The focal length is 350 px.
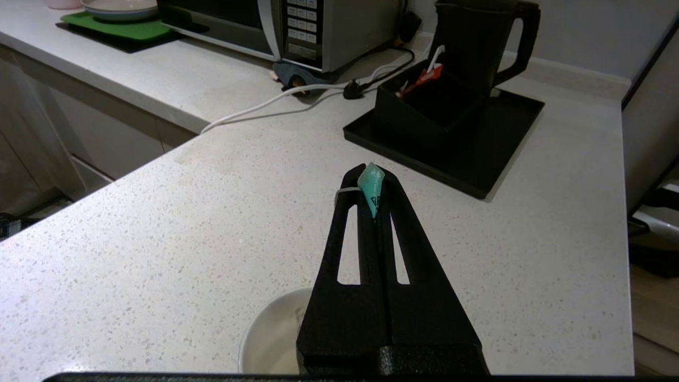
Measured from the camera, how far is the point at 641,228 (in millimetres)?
1438

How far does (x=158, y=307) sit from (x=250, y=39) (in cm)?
59.6

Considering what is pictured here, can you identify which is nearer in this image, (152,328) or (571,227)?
(152,328)

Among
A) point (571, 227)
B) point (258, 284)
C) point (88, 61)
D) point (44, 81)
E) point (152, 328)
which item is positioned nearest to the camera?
point (152, 328)

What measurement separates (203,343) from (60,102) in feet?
3.272

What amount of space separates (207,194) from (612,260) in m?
0.503

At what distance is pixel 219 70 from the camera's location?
0.740 meters

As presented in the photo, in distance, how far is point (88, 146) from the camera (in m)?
1.025

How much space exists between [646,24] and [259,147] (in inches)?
30.86

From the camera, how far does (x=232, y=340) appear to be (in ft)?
1.012

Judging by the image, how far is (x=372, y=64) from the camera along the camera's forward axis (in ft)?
2.625

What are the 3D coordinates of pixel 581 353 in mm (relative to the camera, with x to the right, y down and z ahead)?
(225, 148, 322)

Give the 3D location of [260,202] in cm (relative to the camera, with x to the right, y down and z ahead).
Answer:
(-10.3, 0.9, 44.1)

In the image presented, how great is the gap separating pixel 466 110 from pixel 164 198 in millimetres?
450

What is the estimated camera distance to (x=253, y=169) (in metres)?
0.493

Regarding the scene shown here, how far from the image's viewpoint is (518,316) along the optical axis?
0.347m

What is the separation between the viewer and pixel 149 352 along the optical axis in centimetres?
29.5

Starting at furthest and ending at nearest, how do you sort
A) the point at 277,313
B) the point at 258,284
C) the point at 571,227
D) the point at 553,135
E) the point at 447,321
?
the point at 553,135, the point at 571,227, the point at 258,284, the point at 277,313, the point at 447,321

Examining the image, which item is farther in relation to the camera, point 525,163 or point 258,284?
point 525,163

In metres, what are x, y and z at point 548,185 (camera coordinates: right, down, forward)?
(0.306, -0.015, 0.510)

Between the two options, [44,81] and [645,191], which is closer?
[645,191]

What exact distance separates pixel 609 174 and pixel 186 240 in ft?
2.025

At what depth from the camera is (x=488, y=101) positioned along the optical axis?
68.0 cm
